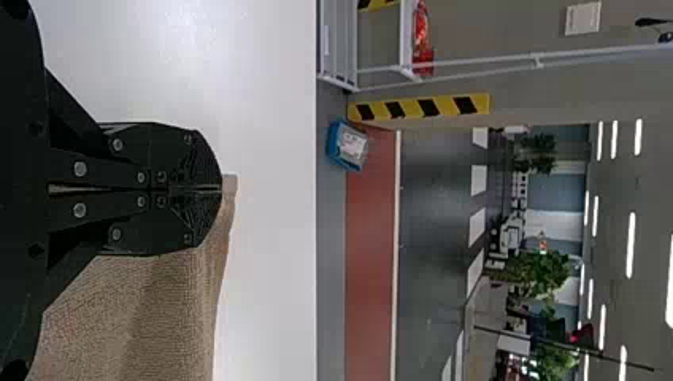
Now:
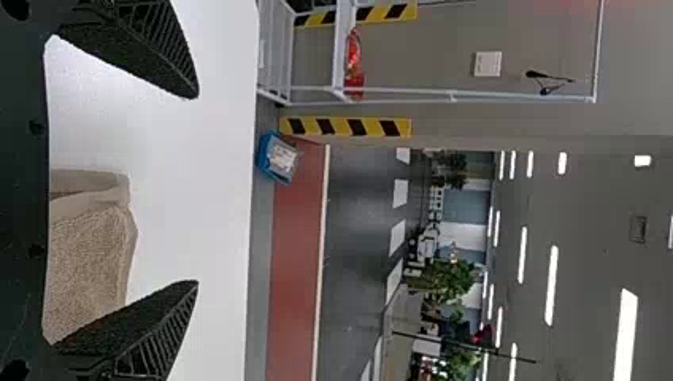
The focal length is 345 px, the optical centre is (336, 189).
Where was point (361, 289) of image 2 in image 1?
[438, 281]
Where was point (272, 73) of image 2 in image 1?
[337, 60]
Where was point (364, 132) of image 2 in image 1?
[436, 112]
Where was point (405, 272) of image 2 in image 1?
[487, 264]
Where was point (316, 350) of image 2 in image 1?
[394, 341]
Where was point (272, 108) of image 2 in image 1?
[339, 95]
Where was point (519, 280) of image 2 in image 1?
[627, 274]
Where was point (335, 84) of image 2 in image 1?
[403, 63]
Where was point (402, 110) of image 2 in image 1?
[479, 84]
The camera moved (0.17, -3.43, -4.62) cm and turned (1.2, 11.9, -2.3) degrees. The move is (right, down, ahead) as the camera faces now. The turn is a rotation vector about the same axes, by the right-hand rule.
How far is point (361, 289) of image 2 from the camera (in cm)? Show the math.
Match in image 1: (438, 281)
Lens distortion: small
Corrected for the turn = (438, 281) rotated by (-1.2, -11.9, 2.3) degrees = (360, 288)
Shift in x = 360 - 361 = -1 px, too small to triangulate
Estimated depth ≈ 457.3 cm
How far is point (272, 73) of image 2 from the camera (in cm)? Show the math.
Match in image 1: (337, 60)
Lens distortion: small
Corrected for the turn = (337, 60) rotated by (-1.2, -11.9, 2.3) degrees = (270, 64)
Shift in y = 64 - 73 = -9 px, too small to triangulate
Estimated depth ≈ 184.0 cm
